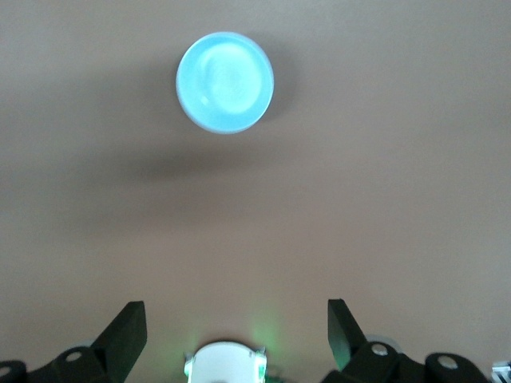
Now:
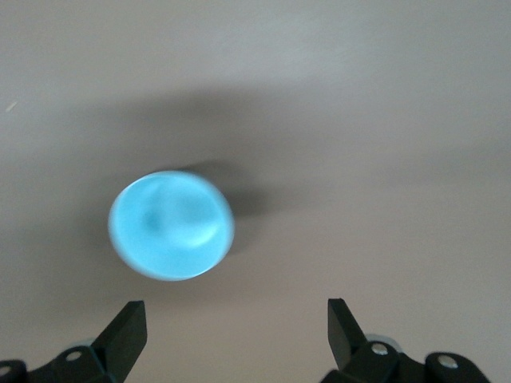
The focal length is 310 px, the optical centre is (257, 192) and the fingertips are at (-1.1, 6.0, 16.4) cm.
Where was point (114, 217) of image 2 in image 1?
[179, 72]
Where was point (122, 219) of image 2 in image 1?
[184, 77]
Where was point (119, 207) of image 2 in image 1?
[182, 65]
